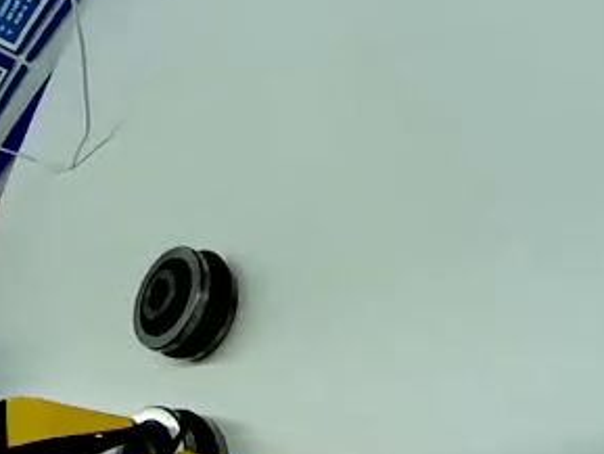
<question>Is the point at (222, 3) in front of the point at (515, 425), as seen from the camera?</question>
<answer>nope</answer>
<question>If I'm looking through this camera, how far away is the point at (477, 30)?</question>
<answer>137 millimeters</answer>
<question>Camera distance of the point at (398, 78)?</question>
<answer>154 millimeters</answer>
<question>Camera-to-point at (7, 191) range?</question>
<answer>626 millimeters</answer>
